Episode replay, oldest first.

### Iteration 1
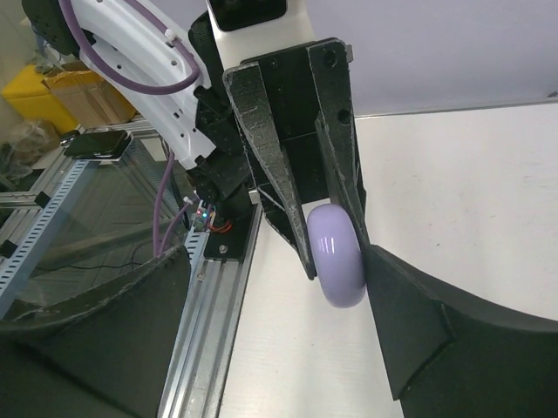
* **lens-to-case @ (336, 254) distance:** 5.5 in
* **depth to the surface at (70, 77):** 30.0 in

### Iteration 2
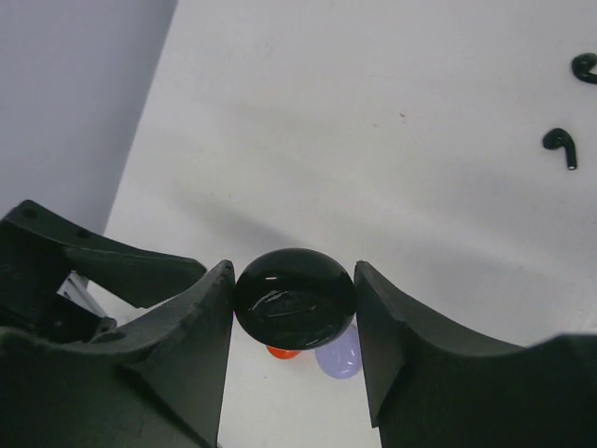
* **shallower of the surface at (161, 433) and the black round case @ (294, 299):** The surface at (161, 433)
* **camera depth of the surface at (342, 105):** 15.2 in
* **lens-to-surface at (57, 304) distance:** 8.9 in
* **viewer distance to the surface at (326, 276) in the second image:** 5.5 in

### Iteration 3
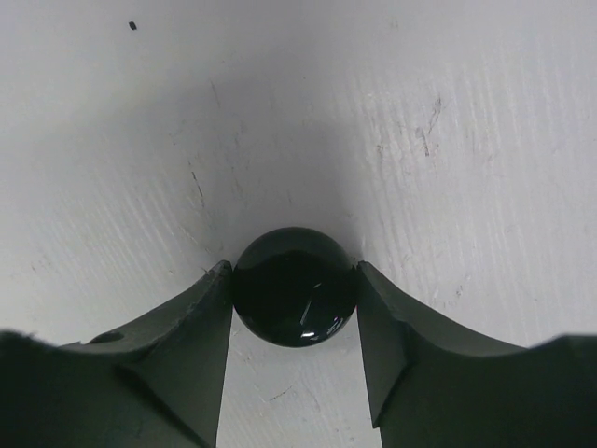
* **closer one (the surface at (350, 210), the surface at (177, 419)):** The surface at (177, 419)
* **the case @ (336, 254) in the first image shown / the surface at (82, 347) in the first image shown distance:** 3.8 in
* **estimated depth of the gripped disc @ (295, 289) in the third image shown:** 5.3 in
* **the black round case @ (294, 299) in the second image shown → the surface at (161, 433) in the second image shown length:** 2.8 in
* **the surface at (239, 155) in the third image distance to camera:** 5.4 in
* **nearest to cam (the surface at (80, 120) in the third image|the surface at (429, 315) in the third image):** The surface at (429, 315) in the third image
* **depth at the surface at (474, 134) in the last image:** 5.3 in
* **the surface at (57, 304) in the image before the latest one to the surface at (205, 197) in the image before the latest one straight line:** 11.4 in
